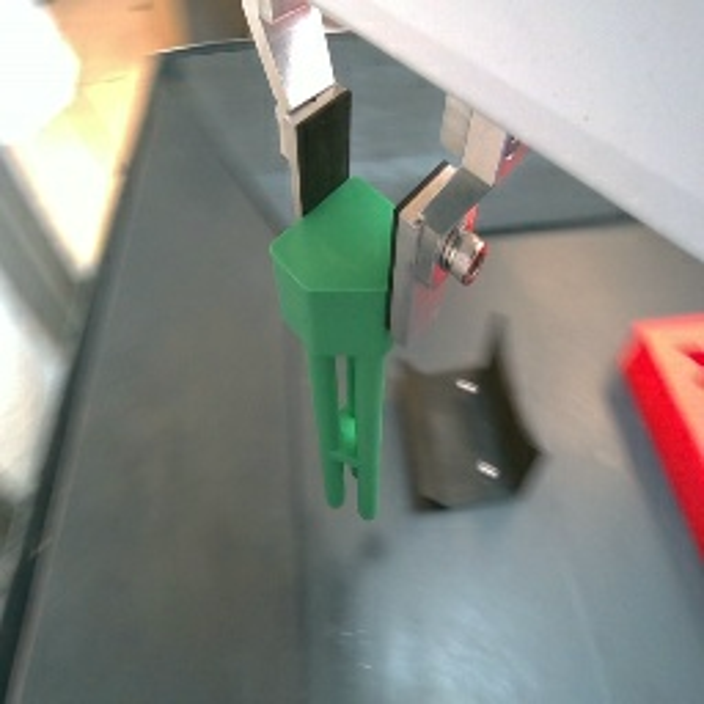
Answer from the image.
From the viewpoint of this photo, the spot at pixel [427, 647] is 37 centimetres away.
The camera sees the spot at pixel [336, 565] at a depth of 40 centimetres.
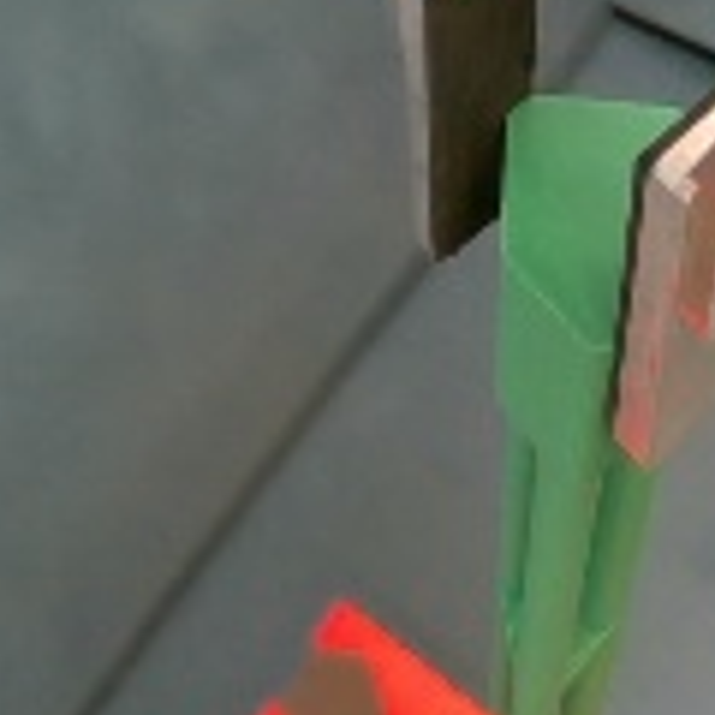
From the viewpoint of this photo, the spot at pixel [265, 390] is 46 centimetres away.
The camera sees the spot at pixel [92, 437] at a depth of 41 centimetres.
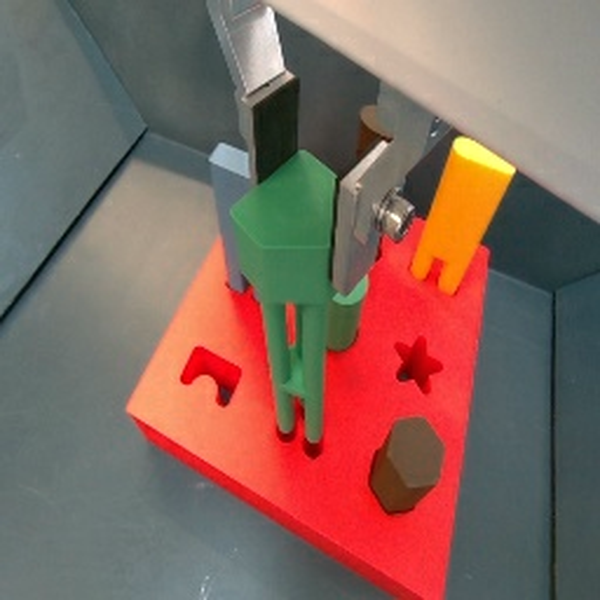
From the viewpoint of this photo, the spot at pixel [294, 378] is 21 centimetres away.
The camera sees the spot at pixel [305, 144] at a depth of 42 centimetres.
